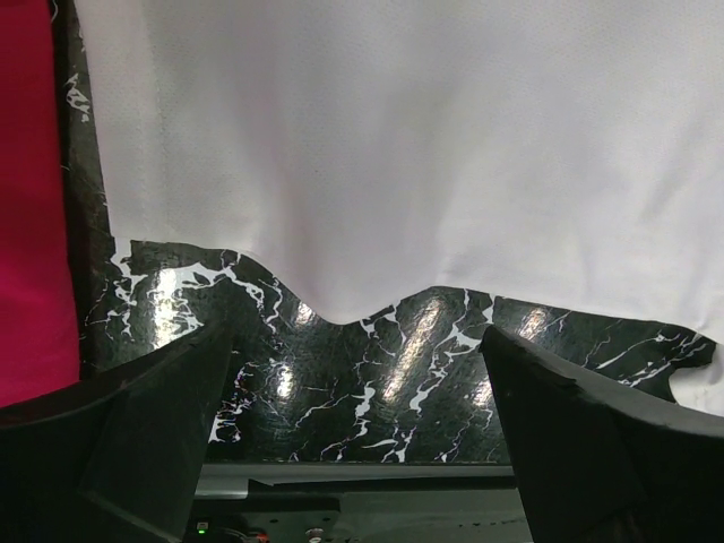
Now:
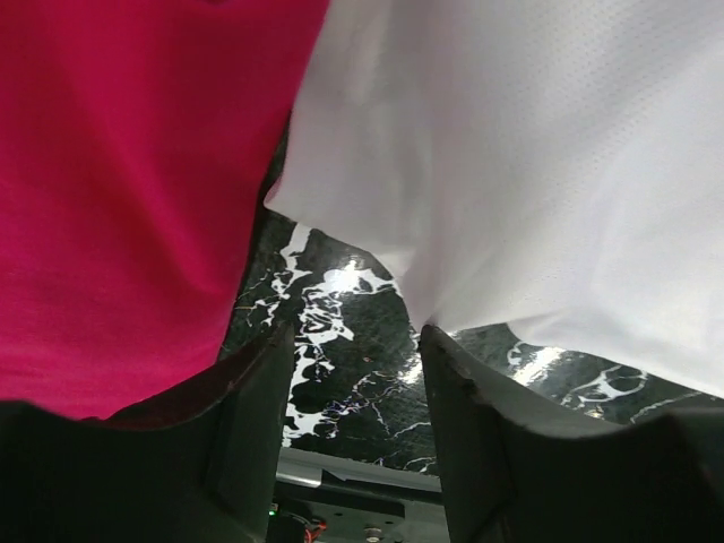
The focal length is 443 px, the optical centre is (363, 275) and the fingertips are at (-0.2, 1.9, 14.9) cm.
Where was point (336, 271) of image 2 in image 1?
[169, 270]
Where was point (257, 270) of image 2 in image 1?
[97, 282]
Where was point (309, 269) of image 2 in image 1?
[144, 273]
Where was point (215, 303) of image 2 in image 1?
[38, 312]
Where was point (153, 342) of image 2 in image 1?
out of view
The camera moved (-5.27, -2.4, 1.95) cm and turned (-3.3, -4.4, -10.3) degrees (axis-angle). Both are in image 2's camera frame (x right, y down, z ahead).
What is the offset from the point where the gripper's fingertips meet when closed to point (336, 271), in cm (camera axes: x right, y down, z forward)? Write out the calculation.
In image 1: (169, 270)
Lens distortion: small
With the camera's turn undone = (169, 270) rotated by (3.3, 4.4, 10.3) degrees = (214, 214)
Parallax in x = 214 - 336 = -122 px
Pixels from centre = 214 - 363 = -149 px
Depth = (focal length · move right - pixels from centre · move ahead) / parallax = (443 · (-5.27) - (-149) · 1.95) / (-122) = (-2334.61 - (-290.55)) / (-122) = -2044.06 / (-122) = 16.8 cm
Right of the camera = (x - centre x) · depth / focal length = (336 - 363) · 16.8 / 443 = -1.0 cm
Down from the camera = (y - centre y) · depth / focal length = (271 - 275) · 16.8 / 443 = -0.2 cm
From the fingertips = (right, down, depth) - fingertips = (-1.0, -0.2, 16.8) - (-0.2, 1.9, 14.9) = (-0.8, -2.1, 1.9) cm
Between the fingers? no
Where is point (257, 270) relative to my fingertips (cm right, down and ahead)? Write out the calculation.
In image 1: (97, 282)
Lens distortion: small
With the camera's turn undone = (97, 282) rotated by (3.3, 4.4, 10.3) degrees = (145, 214)
Parallax in x = 145 - 257 = -112 px
Pixels from centre = 145 - 363 = -218 px
Depth = (focal length · move right - pixels from centre · move ahead) / parallax = (443 · (-5.27) - (-218) · 1.95) / (-112) = (-2334.61 - (-425.1)) / (-112) = -1909.51 / (-112) = 17.0 cm
Right of the camera = (x - centre x) · depth / focal length = (257 - 363) · 17.0 / 443 = -4.1 cm
Down from the camera = (y - centre y) · depth / focal length = (270 - 275) · 17.0 / 443 = -0.2 cm
From the fingertips = (right, down, depth) - fingertips = (-4.1, -0.2, 17.0) - (-0.2, 1.9, 14.9) = (-3.9, -2.1, 2.1) cm
Between the fingers? no
